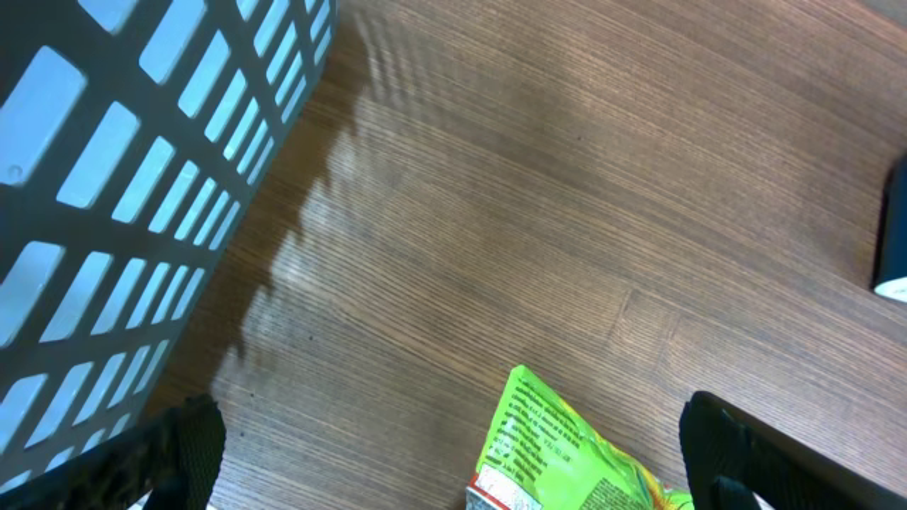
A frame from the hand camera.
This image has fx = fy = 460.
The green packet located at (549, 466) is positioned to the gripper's right.
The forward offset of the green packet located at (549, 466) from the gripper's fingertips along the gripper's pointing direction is 4.1 in.
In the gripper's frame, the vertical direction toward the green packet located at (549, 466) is down.
